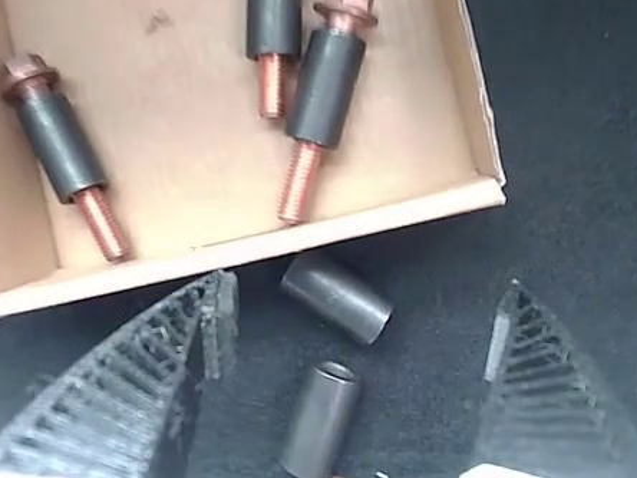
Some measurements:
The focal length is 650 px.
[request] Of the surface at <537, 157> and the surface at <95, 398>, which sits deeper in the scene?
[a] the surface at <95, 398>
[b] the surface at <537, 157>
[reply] [b] the surface at <537, 157>
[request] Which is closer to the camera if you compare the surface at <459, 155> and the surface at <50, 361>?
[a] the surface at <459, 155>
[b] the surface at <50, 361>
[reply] [a] the surface at <459, 155>
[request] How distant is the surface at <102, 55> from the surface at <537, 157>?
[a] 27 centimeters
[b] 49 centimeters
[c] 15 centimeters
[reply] [c] 15 centimeters
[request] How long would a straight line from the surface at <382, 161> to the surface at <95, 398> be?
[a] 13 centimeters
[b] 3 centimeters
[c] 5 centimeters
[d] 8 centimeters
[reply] [a] 13 centimeters
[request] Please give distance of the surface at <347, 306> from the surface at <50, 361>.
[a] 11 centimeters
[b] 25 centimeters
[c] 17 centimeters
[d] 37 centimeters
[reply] [a] 11 centimeters
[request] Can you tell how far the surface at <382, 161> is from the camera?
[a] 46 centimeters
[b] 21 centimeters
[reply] [b] 21 centimeters
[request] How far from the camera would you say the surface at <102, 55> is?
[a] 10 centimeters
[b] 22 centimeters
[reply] [b] 22 centimeters
